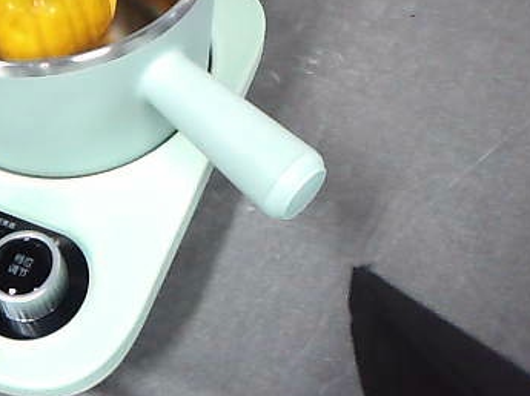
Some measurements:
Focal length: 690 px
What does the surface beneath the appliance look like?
It is a plain grey surface with a few light scuffs and scratches.
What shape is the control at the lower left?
It is a round, cylindrical knob.
Determine the axial distance between the fingertips and the point near (112, 106). No need to be exact. Say it as you would aloud.
Eighteen centimetres
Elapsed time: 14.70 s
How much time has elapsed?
The elapsed time is 14.70 s.
Relative to my gripper, is the point near (112, 106) on the left or the right?
Left
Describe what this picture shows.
A pale mint-green pot with a thick handle sits on a matching appliance base with a control knob, with something yellow inside the pot and a dark pointed shape at the lower right.
